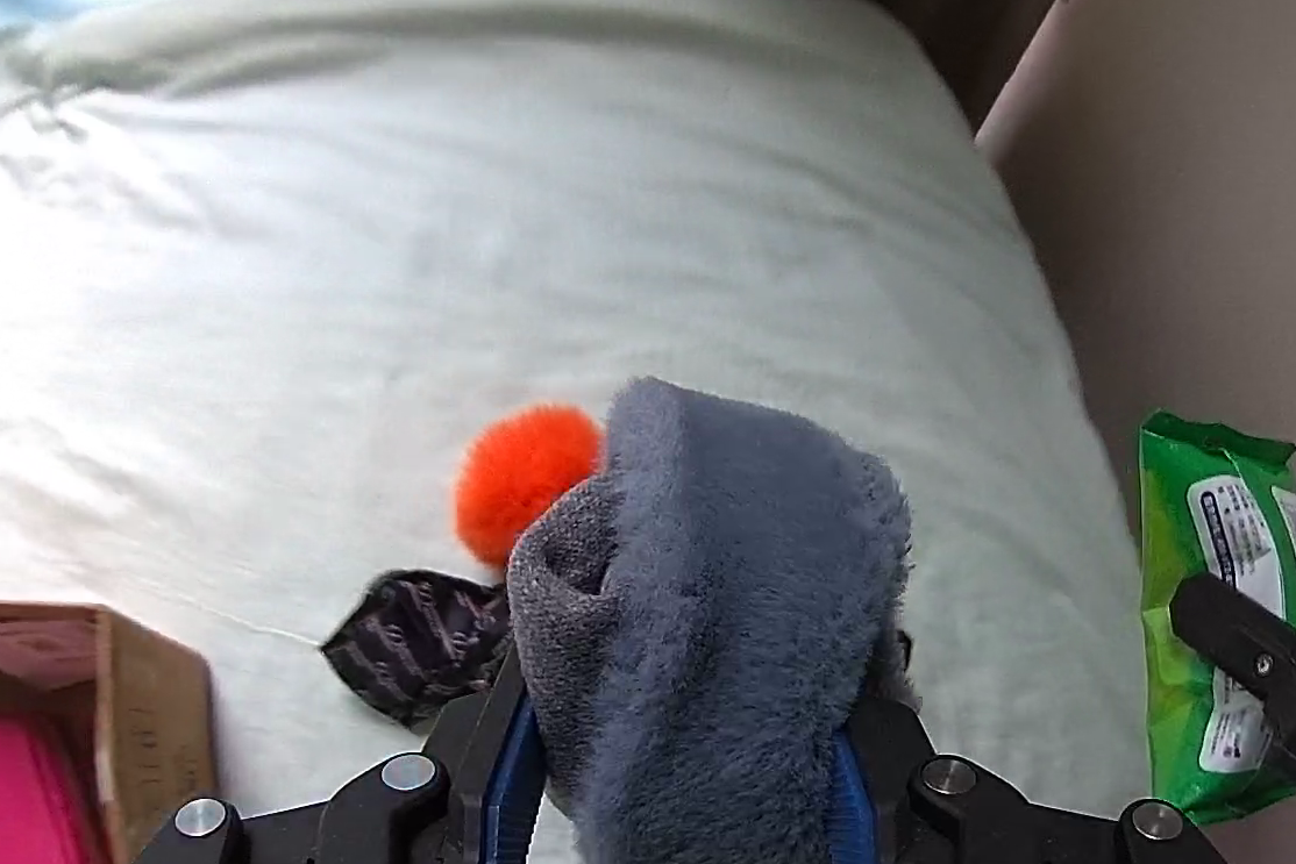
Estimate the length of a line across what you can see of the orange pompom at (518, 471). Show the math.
Physical span ~ 7.1 cm
Endpoints: (457, 538), (579, 407)
Apparent span = sqrt((579 - 457)**2 + (538 - 407)**2) = 179 px
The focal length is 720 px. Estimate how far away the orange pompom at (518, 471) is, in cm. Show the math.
Depth = focal length * physical span / apparent span = 720 * 7.1 / 179 = 28.6 cm
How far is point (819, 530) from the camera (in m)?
0.098
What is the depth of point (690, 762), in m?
0.083
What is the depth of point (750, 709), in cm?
8.6
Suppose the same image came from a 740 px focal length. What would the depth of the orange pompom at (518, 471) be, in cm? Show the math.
Depth = focal length * physical span / apparent span = 740 * 7.1 / 179 = 29.4 cm
